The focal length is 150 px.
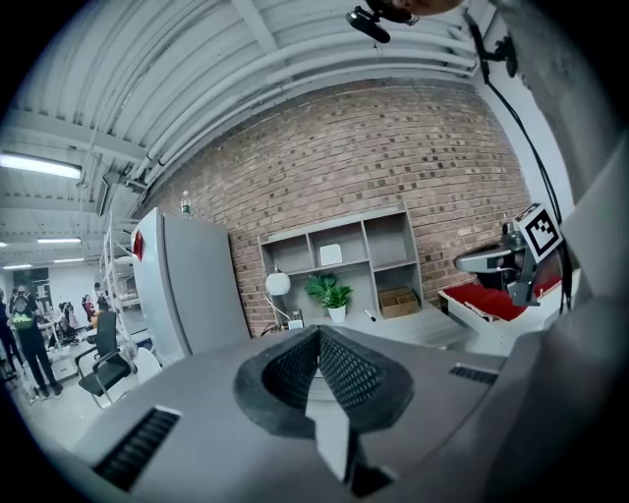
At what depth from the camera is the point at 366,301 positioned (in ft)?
2.948

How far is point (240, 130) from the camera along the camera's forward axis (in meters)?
1.115

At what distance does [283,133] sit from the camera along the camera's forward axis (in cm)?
101.0

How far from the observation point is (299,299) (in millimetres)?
995

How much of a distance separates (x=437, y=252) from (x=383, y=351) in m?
1.055

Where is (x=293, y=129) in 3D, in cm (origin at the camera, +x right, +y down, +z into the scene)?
(-17.7, -98.9, 99.1)

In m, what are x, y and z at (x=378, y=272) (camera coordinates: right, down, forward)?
(0.398, 0.134, 0.880)

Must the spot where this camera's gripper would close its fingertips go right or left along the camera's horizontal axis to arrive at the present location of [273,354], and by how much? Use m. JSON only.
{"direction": "left", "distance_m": 0.029}

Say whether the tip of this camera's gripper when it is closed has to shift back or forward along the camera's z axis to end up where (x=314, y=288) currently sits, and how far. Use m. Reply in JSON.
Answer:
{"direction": "forward", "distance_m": 0.734}

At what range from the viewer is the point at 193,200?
1.267 metres

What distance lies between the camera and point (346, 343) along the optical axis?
0.078 m

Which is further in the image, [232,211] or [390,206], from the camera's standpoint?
[232,211]

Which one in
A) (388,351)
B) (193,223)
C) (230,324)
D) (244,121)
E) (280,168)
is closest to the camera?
(388,351)

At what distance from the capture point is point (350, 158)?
2.959ft

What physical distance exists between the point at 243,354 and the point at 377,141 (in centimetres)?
123.4

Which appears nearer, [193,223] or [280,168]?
[193,223]

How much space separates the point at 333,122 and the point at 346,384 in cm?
136.8

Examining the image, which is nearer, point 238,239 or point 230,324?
point 230,324

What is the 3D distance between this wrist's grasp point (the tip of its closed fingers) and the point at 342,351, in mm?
35

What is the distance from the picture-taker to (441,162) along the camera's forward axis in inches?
29.80

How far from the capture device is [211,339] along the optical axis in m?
0.712

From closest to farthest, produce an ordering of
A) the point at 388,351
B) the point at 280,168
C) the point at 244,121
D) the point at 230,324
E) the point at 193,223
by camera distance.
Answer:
the point at 388,351 < the point at 193,223 < the point at 230,324 < the point at 280,168 < the point at 244,121

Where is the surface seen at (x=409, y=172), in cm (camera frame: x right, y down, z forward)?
(62.4, -52.5, 81.9)

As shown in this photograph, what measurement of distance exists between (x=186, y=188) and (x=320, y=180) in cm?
157.7

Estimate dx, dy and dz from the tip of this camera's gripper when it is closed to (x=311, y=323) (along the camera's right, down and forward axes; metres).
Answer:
(-0.035, 0.406, 0.771)

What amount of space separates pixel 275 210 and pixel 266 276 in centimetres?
47.5

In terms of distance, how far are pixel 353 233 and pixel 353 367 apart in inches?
34.89
